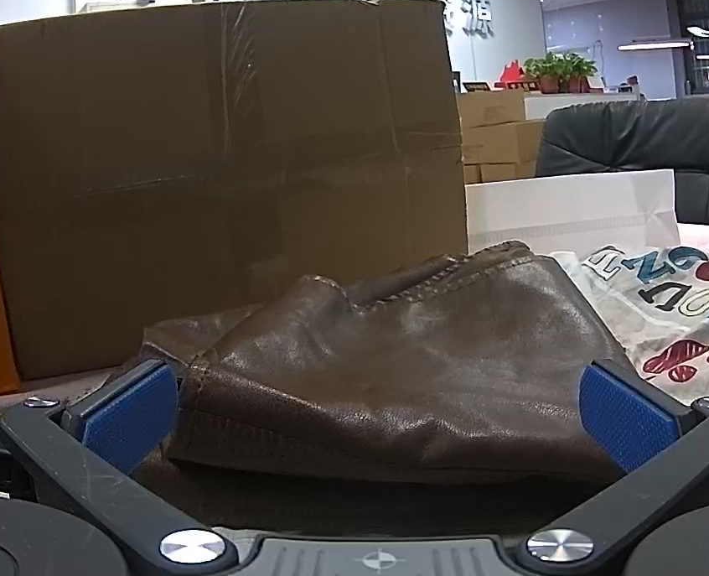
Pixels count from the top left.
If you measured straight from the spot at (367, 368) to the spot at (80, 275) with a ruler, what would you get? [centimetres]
Best guess: 28.9 cm.
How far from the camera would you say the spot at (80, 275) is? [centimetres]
It's roughly 44.5 cm from the lens.
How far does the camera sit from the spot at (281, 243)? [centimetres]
It's about 50.8 cm away.
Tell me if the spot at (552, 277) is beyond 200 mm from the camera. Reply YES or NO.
YES
